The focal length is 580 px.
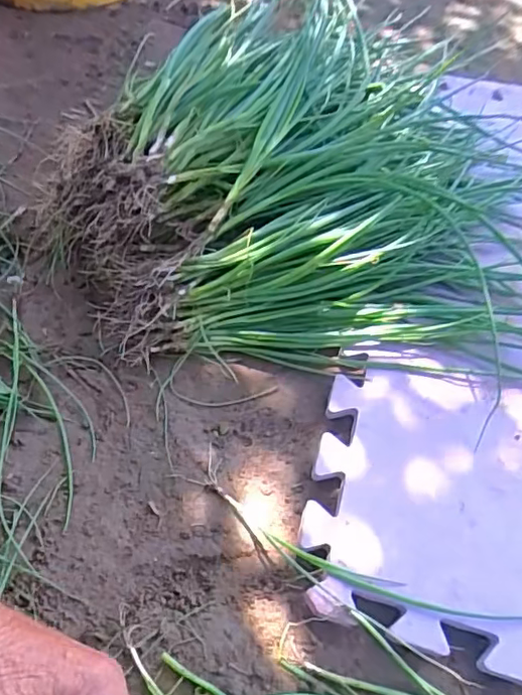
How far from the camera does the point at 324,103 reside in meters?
0.50

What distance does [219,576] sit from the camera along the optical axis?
1.248 ft

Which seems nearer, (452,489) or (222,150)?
(452,489)

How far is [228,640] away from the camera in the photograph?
1.156ft

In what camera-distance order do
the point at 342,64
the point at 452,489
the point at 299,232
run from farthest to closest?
the point at 342,64, the point at 299,232, the point at 452,489

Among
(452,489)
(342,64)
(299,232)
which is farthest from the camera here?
(342,64)

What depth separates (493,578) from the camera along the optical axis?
1.261ft

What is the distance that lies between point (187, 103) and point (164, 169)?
0.06 m

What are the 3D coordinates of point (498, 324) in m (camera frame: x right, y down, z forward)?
(0.177, -0.012, 0.486)

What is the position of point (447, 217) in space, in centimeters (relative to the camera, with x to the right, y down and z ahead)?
(13.6, -9.4, 48.4)

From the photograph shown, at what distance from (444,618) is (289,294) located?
0.26 meters

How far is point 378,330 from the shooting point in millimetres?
486

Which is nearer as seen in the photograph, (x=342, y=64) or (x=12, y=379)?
(x=12, y=379)

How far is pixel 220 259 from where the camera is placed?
1.496ft

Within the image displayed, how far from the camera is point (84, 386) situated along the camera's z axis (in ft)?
1.48

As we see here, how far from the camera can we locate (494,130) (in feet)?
2.00

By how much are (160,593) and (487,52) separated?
70.9 centimetres

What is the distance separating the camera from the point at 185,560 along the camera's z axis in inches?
15.11

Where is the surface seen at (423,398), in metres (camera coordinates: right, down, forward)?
(0.120, 0.043, 0.465)

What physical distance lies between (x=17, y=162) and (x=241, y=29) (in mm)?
252

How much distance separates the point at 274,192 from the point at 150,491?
252mm

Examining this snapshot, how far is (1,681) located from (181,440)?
0.813 feet

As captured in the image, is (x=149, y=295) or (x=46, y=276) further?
(x=46, y=276)
